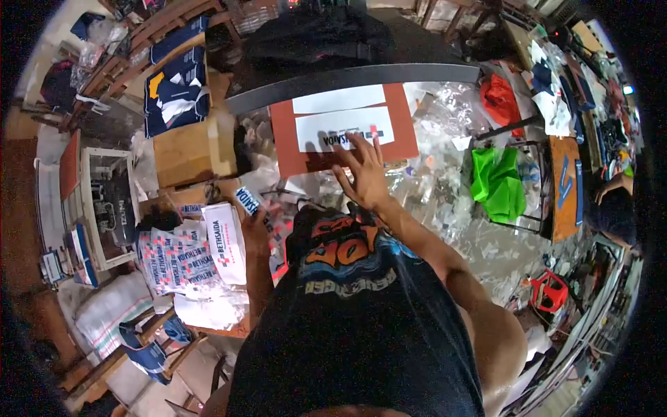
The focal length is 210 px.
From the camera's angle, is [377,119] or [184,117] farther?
[184,117]

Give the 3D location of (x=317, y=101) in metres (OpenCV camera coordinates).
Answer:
(-0.016, -0.276, 0.538)

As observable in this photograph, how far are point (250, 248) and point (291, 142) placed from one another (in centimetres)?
29.2

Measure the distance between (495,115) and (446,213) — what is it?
2.656 feet

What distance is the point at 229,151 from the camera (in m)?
1.19

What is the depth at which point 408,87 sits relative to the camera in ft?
4.52

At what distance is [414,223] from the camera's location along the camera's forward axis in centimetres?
42.2

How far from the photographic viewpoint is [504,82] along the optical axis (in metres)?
0.89

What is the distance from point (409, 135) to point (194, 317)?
111.2 centimetres

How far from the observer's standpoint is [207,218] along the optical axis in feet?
2.16

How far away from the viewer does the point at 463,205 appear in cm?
133.4

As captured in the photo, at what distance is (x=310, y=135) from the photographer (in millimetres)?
547

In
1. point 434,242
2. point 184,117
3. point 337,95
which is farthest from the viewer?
point 184,117

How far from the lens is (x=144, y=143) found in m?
1.43

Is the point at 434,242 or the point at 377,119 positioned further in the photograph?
the point at 377,119

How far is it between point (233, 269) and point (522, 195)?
6.613 feet

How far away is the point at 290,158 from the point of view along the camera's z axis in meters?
0.56

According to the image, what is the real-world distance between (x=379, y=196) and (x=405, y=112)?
0.28 meters

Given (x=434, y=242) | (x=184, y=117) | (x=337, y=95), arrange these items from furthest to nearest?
(x=184, y=117) → (x=337, y=95) → (x=434, y=242)

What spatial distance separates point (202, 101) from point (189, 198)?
16.68 inches

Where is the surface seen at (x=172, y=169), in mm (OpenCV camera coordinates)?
(-745, -160, 848)

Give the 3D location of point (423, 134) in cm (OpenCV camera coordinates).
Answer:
(68.3, -46.4, 129.8)
